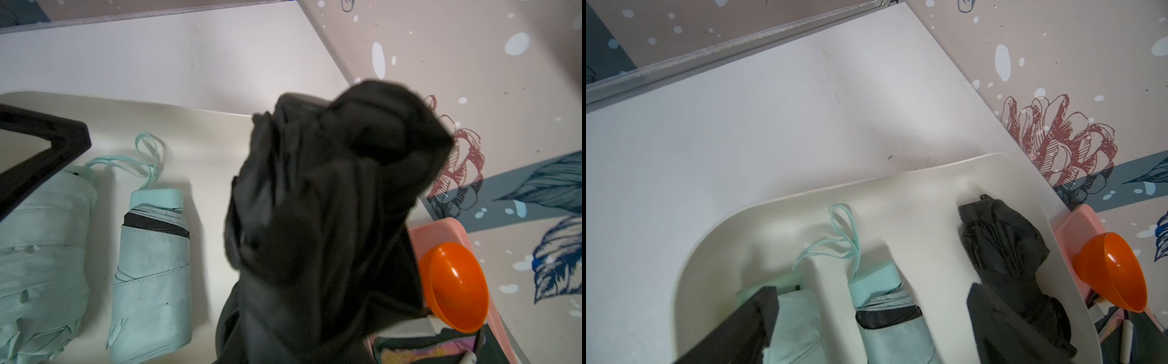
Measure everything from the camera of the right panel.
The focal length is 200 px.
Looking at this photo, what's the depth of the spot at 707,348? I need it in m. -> 0.061
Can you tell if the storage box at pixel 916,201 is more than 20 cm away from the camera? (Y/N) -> Y
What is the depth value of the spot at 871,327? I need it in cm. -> 18.0
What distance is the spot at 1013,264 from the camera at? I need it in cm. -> 24.1
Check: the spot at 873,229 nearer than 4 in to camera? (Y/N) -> N
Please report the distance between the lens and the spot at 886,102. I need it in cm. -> 31.8
